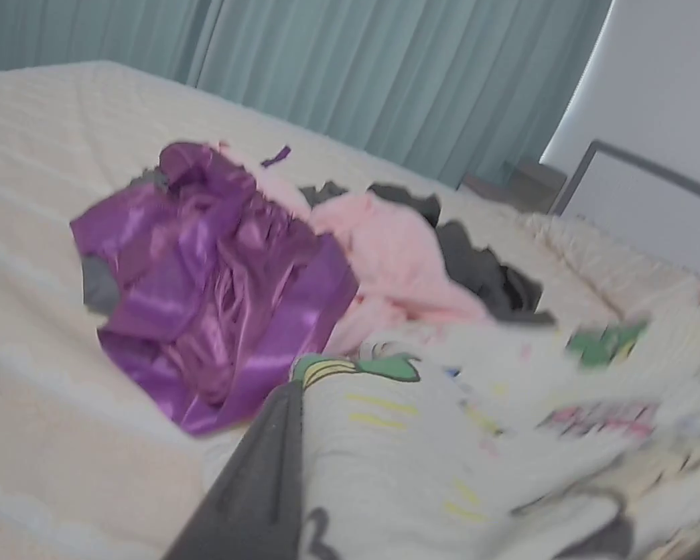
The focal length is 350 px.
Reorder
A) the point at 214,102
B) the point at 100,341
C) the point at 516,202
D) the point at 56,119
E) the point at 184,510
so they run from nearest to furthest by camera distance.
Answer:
the point at 184,510
the point at 100,341
the point at 56,119
the point at 214,102
the point at 516,202

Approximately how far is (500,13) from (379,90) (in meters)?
0.670

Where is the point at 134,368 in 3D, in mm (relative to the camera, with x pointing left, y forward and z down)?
(127, 186, 58)

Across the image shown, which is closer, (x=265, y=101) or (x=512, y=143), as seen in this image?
(x=265, y=101)

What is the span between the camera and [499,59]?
132.9 cm

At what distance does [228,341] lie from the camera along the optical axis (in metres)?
0.198

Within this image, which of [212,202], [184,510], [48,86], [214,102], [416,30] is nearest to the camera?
[184,510]

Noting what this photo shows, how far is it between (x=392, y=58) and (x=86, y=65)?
1.163 metres

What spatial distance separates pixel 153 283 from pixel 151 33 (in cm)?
150.9

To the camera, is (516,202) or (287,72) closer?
(287,72)

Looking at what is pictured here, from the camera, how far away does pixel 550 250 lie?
0.983 metres

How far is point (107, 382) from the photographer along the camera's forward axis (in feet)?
0.584

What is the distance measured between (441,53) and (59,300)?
1.577 meters

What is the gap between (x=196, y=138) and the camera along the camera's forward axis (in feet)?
1.873

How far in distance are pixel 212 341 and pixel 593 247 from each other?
1.112 metres

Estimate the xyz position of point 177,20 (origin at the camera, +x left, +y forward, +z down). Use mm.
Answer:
(691, 1040, -1040)

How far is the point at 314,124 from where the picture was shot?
4.535ft

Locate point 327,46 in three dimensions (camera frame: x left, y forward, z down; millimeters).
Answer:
(69, 1194, -935)

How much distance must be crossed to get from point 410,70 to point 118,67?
45.29 inches

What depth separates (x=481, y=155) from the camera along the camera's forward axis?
1.627 m

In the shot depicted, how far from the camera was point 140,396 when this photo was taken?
0.184m

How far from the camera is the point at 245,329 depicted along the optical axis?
195 mm

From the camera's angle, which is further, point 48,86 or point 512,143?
point 512,143
